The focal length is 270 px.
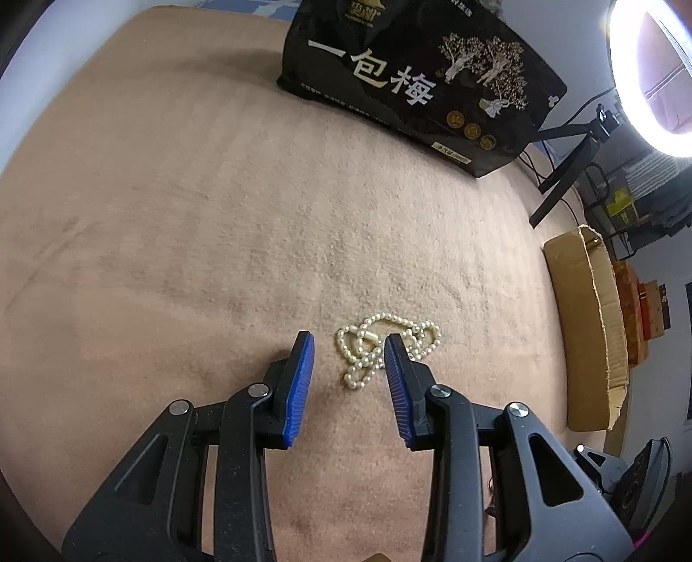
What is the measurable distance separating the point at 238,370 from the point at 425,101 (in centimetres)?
24.0

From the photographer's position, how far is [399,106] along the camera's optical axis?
0.635ft

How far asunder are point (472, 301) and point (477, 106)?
0.17 m

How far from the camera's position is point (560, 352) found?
0.766 ft

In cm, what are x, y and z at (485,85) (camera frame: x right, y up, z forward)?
(11.8, 16.1, 16.4)

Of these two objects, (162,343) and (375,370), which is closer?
(162,343)

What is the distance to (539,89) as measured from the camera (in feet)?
0.49

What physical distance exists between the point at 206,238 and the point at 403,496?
19.7 cm

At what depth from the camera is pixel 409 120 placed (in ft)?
0.67

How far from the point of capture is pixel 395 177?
20.1cm

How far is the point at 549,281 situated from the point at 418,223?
8.51 inches

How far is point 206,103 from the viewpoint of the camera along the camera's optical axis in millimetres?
154

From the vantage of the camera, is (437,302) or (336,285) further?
(437,302)

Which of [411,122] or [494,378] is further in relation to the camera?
[411,122]

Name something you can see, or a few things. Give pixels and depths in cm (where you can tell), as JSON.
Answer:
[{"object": "black snack bag", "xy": [416, 82], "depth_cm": 17.4}, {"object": "ring light", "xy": [648, 77]}, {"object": "tan blanket", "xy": [215, 215], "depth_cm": 13.5}, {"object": "cream pearl necklace", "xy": [377, 344]}]

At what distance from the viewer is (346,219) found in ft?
0.55

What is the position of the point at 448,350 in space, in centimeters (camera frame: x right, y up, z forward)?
(6.9, -5.3, 16.8)

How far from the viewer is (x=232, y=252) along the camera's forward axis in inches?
5.26
